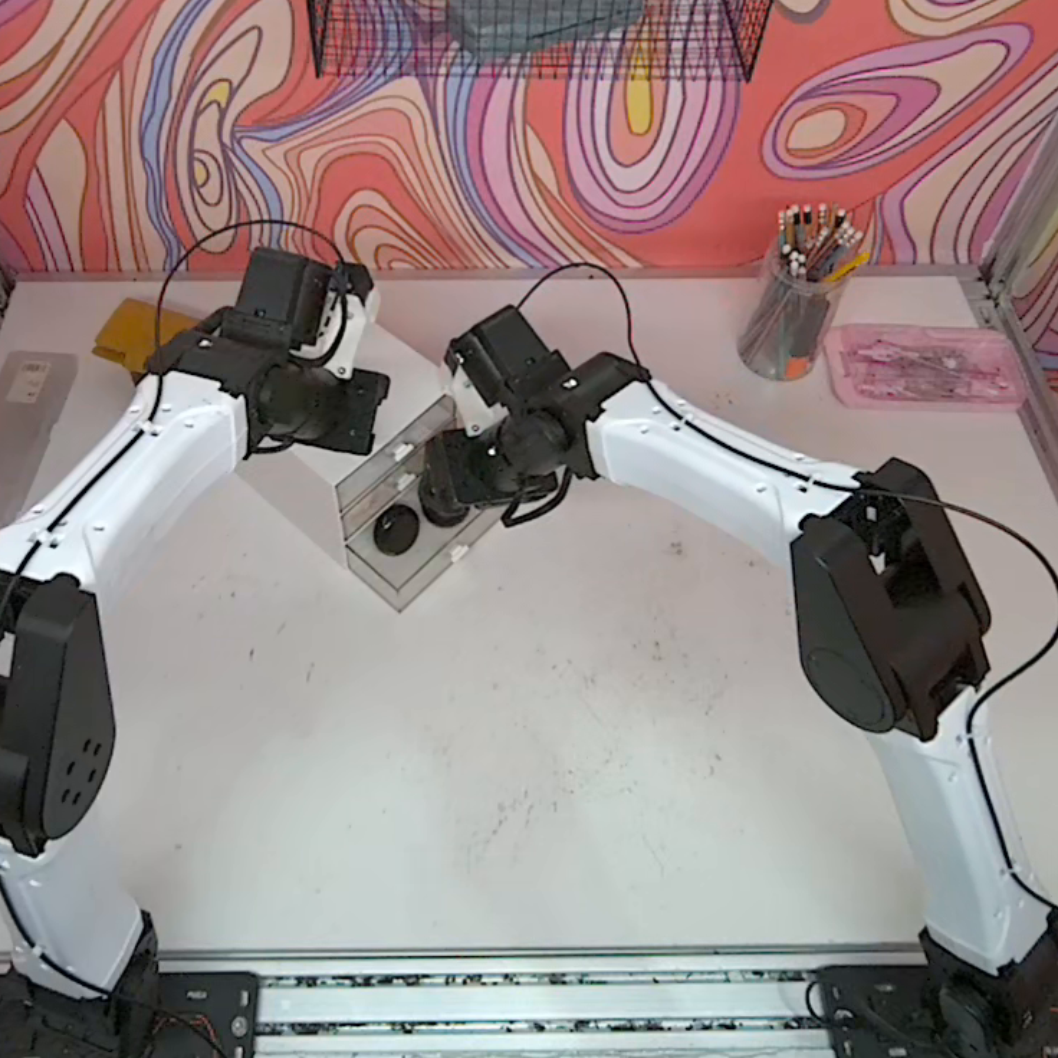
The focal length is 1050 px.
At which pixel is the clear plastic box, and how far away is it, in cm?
(33, 387), 109.0 cm
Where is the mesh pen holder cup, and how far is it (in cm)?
(788, 322), 108.4 cm
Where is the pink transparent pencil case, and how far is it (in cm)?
(871, 367), 113.3 cm
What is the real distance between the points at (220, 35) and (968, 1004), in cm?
98.3
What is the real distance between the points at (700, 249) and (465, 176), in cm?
28.5
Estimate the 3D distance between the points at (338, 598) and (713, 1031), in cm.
44.8
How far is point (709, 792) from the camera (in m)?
0.866
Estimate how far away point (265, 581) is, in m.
0.980
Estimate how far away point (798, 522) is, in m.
0.576
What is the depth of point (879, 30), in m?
1.031
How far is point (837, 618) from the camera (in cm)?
55.4
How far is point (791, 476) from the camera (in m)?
0.603
